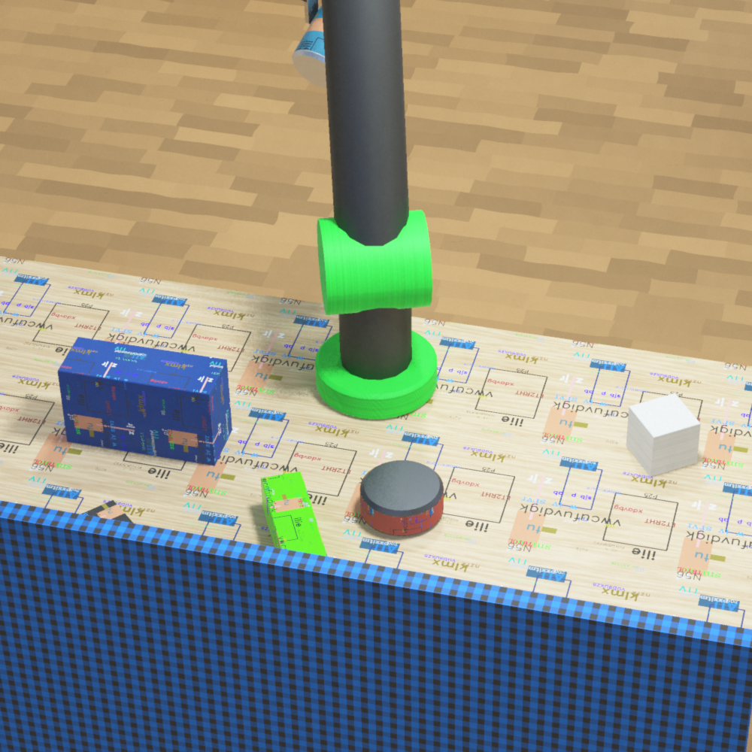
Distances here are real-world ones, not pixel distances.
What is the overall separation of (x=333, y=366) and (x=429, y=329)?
15.7 cm

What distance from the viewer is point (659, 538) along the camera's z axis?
2.21 metres

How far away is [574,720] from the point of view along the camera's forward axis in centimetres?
181.8

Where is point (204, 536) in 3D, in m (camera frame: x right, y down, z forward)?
(-0.142, 0.133, 1.826)

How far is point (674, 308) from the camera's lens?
11.969 ft

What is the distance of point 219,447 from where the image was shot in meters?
2.32

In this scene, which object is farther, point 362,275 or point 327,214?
point 327,214

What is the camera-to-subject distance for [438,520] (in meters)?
2.23

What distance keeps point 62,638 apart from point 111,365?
0.44m

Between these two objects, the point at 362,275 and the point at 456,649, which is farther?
the point at 362,275

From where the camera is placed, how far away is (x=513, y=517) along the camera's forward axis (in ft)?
7.36

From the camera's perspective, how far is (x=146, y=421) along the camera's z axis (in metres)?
2.30

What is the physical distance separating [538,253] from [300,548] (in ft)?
5.58

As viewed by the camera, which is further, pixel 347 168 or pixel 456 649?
pixel 347 168

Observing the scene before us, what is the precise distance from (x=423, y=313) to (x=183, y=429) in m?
1.40

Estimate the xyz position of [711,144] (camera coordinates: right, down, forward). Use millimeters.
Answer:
(614, -425, 4036)

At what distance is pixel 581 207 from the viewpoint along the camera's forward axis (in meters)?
3.88
